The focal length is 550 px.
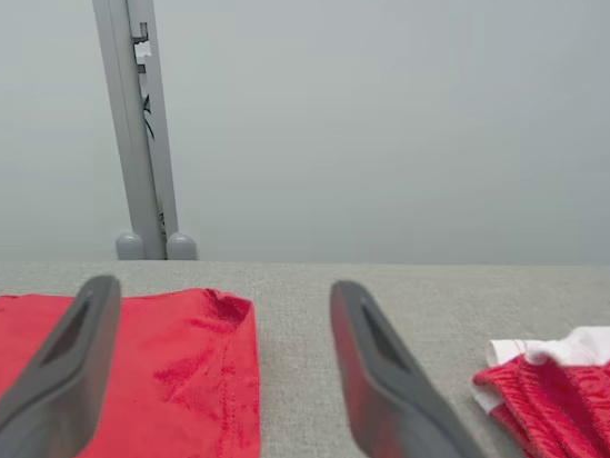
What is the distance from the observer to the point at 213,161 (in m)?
0.670

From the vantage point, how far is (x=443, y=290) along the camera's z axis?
377 millimetres

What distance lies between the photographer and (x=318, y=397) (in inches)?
10.43

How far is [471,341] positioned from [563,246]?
0.435 meters

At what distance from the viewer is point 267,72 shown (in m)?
0.620

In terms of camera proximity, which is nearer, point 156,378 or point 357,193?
point 156,378

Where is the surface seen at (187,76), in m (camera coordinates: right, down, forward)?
(-0.136, -0.176, 0.626)

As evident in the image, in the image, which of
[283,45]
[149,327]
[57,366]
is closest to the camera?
[57,366]

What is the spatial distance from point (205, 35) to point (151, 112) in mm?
113

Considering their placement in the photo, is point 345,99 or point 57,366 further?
point 345,99

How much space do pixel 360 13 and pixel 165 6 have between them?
0.210 meters

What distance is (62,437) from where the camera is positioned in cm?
7.5

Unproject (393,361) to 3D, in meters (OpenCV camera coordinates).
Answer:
(0.014, 0.021, 0.088)

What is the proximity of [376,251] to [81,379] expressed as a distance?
64.3 centimetres

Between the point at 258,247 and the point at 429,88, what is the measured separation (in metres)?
0.279

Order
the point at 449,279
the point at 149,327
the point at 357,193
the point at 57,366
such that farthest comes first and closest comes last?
the point at 357,193, the point at 449,279, the point at 149,327, the point at 57,366

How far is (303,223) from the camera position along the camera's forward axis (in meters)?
0.699

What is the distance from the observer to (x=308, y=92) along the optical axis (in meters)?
0.628

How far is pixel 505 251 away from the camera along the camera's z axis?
2.296 ft

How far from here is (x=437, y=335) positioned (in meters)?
0.319

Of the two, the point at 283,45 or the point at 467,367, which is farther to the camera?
the point at 283,45

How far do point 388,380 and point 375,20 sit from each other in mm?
567

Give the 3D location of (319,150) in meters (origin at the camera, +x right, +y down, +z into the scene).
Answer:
(0.015, -0.092, 0.656)
